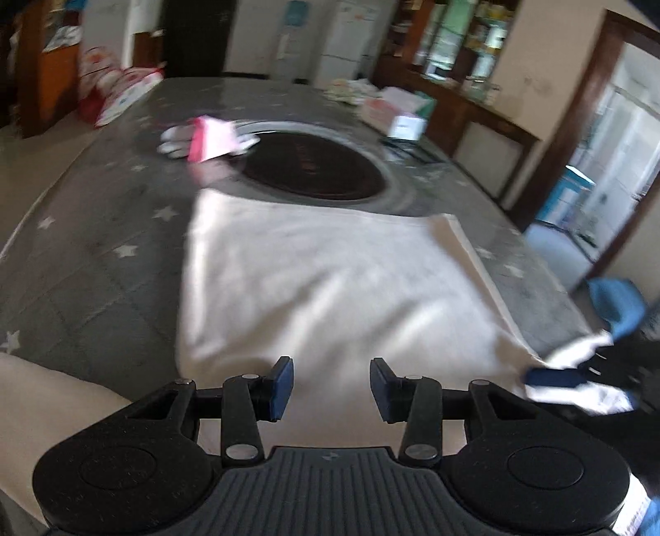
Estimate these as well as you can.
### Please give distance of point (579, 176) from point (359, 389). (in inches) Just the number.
122.6

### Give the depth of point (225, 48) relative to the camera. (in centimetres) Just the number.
291.1

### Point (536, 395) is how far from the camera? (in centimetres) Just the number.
20.5

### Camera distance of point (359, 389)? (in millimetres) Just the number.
182

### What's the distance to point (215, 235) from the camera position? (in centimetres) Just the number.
23.9

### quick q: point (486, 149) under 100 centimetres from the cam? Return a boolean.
False

